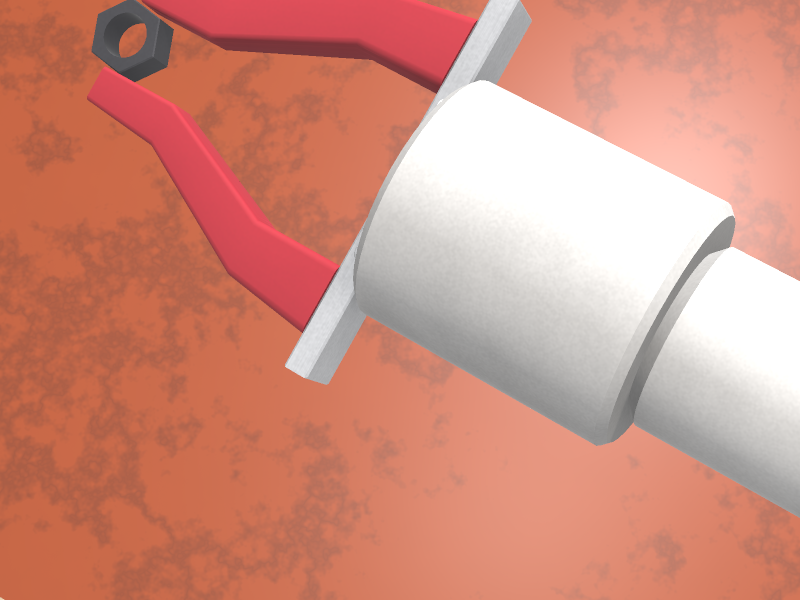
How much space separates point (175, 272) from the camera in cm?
169.3

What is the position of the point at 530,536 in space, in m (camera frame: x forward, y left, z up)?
(1.626, -0.128, -0.231)

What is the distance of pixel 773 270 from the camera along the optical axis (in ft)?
1.11

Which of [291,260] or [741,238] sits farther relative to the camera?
[741,238]

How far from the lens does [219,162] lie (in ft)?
1.25

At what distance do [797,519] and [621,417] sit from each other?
1.34 meters

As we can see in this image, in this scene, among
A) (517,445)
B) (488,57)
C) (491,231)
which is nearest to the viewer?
(491,231)

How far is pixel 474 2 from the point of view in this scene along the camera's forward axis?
1.76m

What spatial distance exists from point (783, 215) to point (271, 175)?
0.53 m

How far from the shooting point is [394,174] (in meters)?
0.34

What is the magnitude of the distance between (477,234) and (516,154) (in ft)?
0.06

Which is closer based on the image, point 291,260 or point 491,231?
point 491,231

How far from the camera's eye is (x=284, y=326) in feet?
5.51

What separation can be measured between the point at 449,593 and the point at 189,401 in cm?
32.1

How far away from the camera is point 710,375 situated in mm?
326

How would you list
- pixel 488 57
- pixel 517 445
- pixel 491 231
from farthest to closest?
1. pixel 517 445
2. pixel 488 57
3. pixel 491 231

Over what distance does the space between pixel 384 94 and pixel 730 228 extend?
1.41 metres

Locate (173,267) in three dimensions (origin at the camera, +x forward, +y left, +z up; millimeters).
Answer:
(1695, 231, 33)

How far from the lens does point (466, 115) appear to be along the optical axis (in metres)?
0.34

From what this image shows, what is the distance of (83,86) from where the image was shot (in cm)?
174.4

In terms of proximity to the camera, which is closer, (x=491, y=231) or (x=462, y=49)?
(x=491, y=231)

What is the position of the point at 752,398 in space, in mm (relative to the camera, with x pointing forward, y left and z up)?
(324, -69, -19)

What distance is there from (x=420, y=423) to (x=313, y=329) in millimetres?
1298
